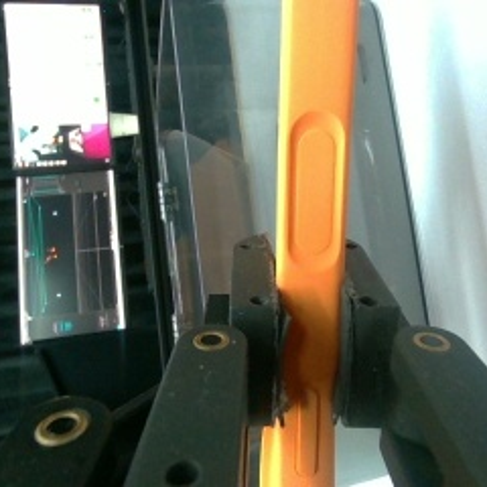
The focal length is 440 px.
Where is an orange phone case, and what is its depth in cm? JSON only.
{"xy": [319, 23], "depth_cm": 7.7}
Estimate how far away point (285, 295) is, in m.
0.084
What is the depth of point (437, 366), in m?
0.067
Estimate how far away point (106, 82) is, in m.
1.828
